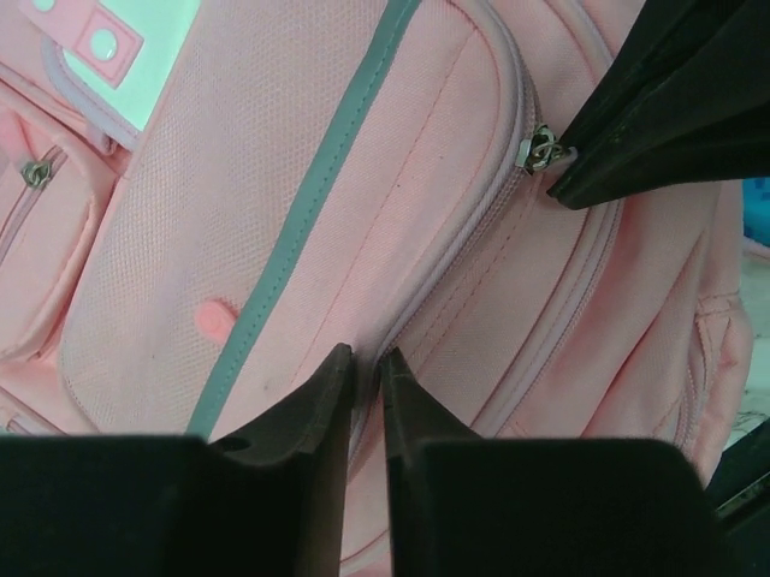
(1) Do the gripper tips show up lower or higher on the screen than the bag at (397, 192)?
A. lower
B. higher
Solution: A
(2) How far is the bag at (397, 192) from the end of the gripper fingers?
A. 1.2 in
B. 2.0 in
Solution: B
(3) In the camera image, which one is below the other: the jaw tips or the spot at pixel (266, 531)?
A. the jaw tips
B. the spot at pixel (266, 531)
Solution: B
